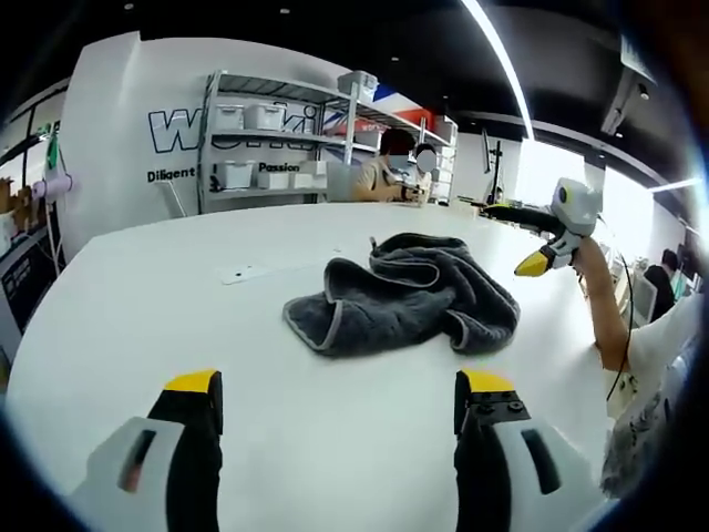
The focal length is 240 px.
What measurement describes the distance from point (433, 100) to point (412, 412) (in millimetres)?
4808

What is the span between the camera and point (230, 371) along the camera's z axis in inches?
7.39

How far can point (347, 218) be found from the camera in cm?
87.6

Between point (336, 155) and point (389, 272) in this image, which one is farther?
point (336, 155)

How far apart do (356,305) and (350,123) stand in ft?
8.287

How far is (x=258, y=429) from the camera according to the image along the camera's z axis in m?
0.140

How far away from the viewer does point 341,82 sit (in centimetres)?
218.5

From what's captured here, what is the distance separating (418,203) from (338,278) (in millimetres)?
1408

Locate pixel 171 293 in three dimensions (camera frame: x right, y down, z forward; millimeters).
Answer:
(-275, 38, 287)

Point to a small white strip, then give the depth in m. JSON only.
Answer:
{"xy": [239, 272], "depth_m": 0.382}

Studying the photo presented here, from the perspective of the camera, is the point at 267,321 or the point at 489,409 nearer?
the point at 489,409

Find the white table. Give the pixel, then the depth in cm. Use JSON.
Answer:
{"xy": [166, 323], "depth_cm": 22.5}

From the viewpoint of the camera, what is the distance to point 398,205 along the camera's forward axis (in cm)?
143.6

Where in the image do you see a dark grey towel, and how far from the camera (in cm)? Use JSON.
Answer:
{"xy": [404, 294], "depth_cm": 32.1}

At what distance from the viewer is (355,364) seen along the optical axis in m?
0.223

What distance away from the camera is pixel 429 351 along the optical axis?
245 millimetres

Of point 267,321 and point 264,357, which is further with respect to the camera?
point 267,321

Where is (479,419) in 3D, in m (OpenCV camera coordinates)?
(0.046, 0.053, 0.061)

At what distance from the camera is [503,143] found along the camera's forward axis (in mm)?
4033

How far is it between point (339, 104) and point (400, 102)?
5.323 ft
